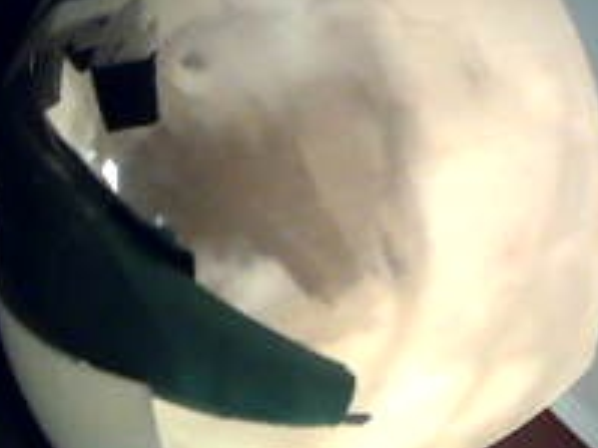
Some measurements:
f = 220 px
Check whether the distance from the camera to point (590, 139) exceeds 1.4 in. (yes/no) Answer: Yes
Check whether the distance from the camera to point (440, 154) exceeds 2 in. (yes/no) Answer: Yes
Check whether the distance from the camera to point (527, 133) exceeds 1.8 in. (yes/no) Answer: Yes
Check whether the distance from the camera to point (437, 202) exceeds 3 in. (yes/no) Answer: Yes
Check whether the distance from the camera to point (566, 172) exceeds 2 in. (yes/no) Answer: Yes
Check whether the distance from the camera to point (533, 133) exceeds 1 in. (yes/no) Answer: Yes
